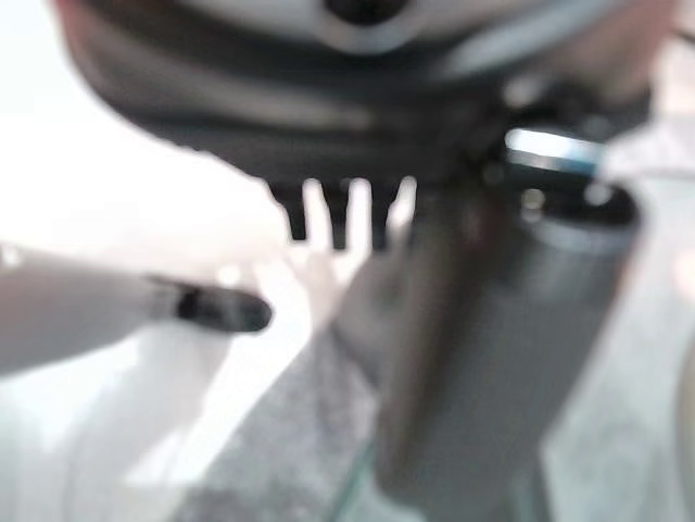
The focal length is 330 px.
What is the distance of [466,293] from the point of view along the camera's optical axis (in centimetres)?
6.5

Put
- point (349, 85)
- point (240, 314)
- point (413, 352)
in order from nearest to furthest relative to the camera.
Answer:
point (349, 85) → point (413, 352) → point (240, 314)

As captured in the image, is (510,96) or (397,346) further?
(397,346)

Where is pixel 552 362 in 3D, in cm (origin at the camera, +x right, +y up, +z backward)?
(3.7, -1.8, -6.5)

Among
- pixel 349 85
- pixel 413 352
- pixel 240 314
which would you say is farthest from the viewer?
pixel 240 314

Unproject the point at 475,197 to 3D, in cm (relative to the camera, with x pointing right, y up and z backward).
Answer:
(2.1, 1.4, -6.2)

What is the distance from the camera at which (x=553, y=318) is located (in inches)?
2.27

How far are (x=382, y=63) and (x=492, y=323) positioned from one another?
0.158 ft

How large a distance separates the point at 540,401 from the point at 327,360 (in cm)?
44.1

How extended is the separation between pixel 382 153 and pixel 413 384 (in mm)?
58

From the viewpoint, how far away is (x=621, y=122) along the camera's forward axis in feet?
0.204

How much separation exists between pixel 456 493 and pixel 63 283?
0.205m

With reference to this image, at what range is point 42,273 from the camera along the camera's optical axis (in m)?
0.158

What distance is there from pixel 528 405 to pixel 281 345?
44.5 centimetres

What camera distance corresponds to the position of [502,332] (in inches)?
2.50

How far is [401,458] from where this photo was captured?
0.105 metres

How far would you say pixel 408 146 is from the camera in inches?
2.41

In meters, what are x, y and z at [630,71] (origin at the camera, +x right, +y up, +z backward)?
(0.043, 0.033, -0.053)

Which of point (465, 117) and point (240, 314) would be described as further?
point (240, 314)

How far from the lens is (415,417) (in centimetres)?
9.1

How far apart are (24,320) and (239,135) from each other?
0.518 feet

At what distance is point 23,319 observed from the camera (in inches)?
5.63

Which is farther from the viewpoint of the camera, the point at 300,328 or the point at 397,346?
the point at 300,328
